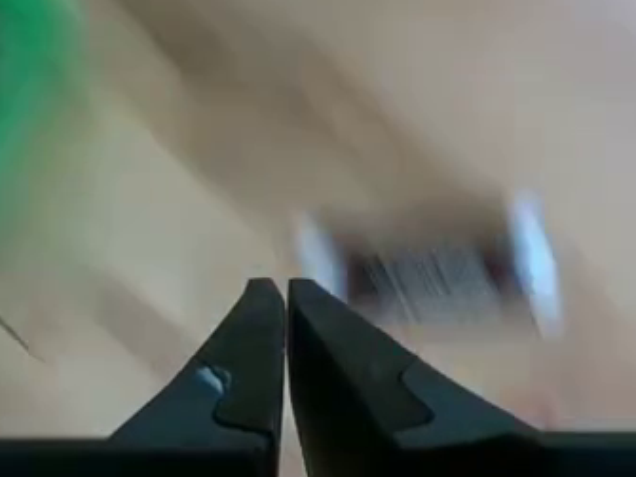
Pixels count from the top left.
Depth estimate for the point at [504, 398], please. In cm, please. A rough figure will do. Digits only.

21

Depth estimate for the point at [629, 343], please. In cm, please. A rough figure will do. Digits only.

21

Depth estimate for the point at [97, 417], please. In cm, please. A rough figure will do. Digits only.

21

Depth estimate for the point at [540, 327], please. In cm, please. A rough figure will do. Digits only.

21

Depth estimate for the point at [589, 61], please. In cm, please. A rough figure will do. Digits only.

20

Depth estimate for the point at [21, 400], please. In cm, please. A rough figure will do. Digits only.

21

